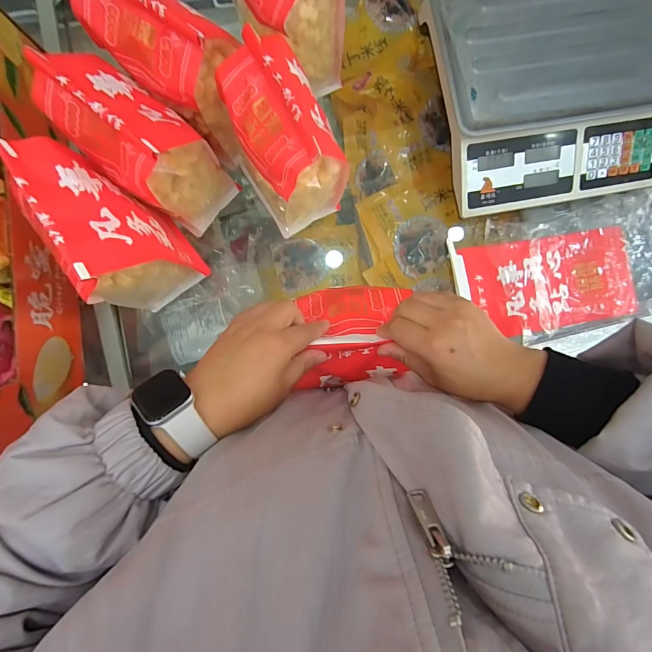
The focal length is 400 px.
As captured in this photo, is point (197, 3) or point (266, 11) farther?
point (197, 3)

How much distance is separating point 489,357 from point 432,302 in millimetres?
63

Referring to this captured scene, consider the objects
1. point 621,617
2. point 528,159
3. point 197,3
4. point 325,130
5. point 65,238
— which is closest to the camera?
point 621,617

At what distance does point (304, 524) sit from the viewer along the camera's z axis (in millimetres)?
196

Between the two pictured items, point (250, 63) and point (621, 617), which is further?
point (250, 63)

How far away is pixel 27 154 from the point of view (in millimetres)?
374

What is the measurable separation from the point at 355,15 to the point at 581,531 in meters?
0.83

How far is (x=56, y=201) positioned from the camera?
37.3 cm

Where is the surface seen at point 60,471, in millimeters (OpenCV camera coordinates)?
(-159, 87, 258)

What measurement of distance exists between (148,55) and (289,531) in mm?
451

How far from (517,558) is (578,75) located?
0.61 m

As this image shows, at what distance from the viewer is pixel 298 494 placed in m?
0.21

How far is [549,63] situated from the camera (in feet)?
1.65

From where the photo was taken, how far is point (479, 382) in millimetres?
306

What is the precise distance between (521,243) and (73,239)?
1.847 ft

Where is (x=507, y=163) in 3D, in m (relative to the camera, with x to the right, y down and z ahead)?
(0.258, -0.231, 0.535)

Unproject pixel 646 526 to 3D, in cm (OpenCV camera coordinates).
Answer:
(17.1, 10.6, 20.3)

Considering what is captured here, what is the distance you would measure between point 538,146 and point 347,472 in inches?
21.14

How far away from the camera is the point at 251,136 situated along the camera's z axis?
411 mm

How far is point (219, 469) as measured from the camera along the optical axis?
254mm

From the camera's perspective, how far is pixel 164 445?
0.28 meters

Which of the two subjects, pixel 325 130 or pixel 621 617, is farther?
pixel 325 130

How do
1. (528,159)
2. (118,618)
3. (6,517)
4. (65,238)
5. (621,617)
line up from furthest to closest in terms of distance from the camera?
(528,159), (65,238), (6,517), (118,618), (621,617)
